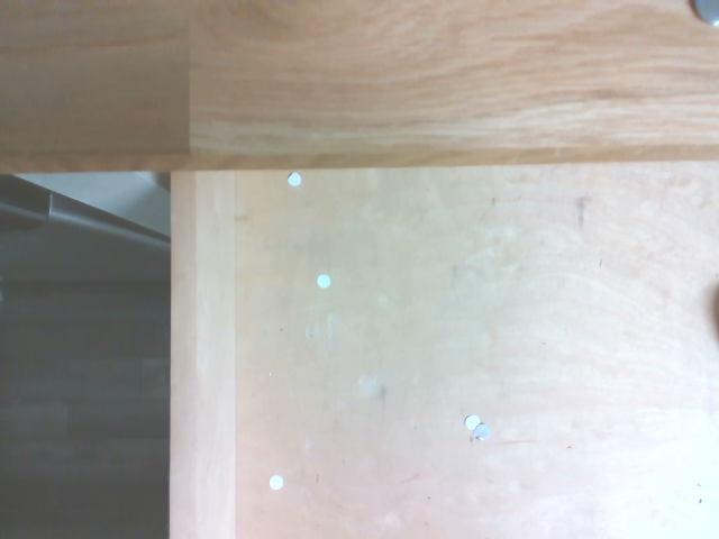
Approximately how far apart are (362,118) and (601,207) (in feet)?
0.77

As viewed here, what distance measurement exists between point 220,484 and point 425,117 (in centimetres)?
24.3

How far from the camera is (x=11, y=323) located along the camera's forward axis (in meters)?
1.24

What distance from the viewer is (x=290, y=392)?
0.40 m

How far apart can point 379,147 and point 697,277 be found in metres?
0.27

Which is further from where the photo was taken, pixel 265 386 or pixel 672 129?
pixel 265 386

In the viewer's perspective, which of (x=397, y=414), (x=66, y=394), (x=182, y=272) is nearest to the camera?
(x=182, y=272)

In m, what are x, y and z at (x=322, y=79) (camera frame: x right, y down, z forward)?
(-0.012, -0.057, 0.211)

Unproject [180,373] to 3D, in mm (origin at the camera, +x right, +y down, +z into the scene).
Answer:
(-82, 50, 313)

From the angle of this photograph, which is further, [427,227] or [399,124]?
[427,227]

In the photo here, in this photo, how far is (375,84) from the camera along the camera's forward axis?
210 millimetres

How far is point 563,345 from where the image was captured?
39.5cm

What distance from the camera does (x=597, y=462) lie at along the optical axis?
391mm

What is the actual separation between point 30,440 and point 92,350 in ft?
0.63

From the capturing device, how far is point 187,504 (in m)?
0.31

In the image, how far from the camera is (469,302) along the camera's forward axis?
39.7 cm

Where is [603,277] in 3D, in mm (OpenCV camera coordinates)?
(140, 8, 395)

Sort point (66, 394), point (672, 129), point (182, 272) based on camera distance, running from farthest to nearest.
1. point (66, 394)
2. point (182, 272)
3. point (672, 129)

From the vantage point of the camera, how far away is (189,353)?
31.4cm

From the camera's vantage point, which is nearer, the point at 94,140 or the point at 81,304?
the point at 94,140

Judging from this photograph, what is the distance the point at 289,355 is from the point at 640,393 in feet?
0.67

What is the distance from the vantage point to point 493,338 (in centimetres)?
39.6

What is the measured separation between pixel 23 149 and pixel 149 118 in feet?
0.13
